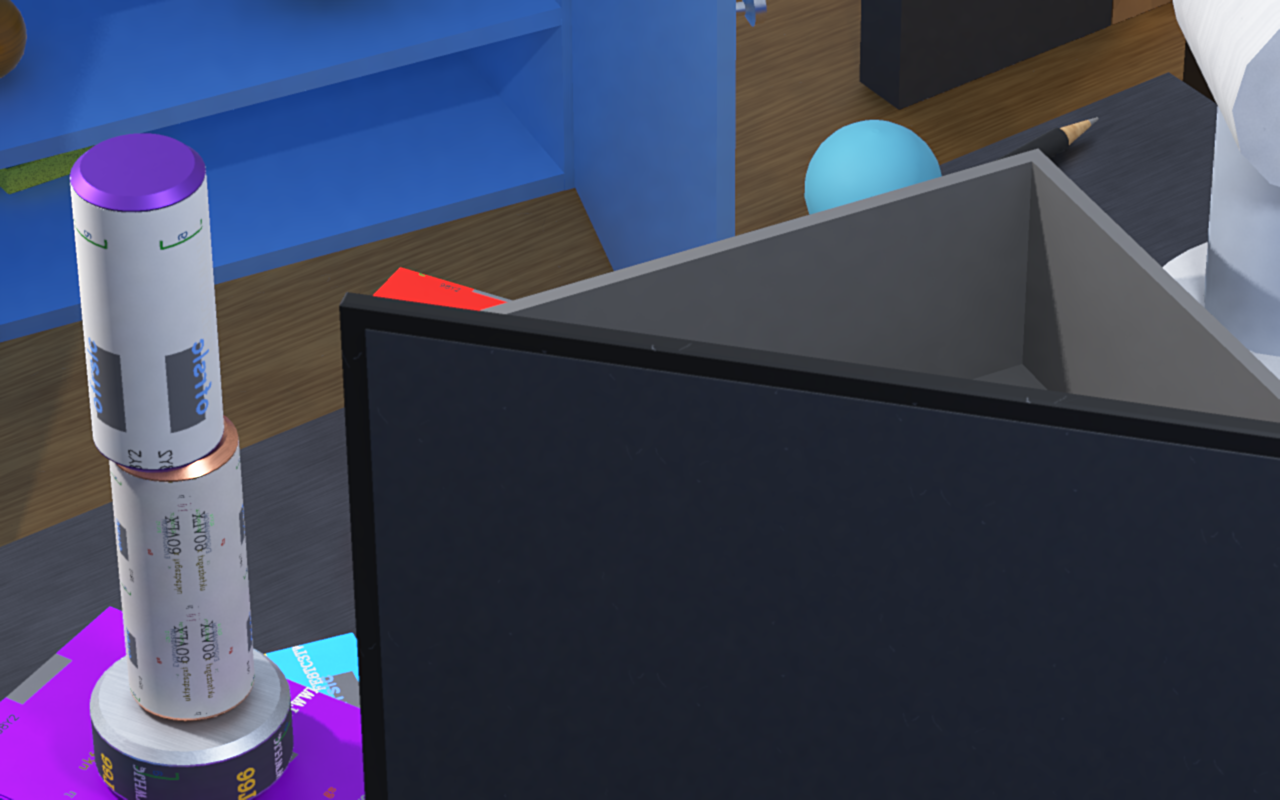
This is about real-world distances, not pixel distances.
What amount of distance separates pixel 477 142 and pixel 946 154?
0.395m

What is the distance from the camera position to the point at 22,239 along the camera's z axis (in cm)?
401.0

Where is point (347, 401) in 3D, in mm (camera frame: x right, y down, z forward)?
(-99, 1, 1656)

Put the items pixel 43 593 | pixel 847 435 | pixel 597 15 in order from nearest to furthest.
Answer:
pixel 847 435 → pixel 43 593 → pixel 597 15

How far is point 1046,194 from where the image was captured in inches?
90.56

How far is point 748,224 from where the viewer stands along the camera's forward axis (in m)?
4.050

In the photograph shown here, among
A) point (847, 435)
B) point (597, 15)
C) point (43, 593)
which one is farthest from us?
point (597, 15)

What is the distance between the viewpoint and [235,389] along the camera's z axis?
3867 millimetres

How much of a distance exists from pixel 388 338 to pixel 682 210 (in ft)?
6.833

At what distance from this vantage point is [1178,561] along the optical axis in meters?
1.607

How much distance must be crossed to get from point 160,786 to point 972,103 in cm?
223.2

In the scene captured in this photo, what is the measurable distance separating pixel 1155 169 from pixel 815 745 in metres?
0.881

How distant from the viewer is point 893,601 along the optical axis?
1647 mm

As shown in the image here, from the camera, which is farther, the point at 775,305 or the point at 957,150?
the point at 957,150

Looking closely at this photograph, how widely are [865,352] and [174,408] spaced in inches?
18.24

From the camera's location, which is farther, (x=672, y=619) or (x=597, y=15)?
(x=597, y=15)

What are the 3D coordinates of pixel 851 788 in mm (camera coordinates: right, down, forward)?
(73, 134, 1699)

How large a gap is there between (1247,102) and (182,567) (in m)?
0.539

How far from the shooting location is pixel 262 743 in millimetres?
2063

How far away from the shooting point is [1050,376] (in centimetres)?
234.9

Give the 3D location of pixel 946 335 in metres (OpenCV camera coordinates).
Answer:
(0.146, -0.031, 2.340)

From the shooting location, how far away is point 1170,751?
5.428 feet
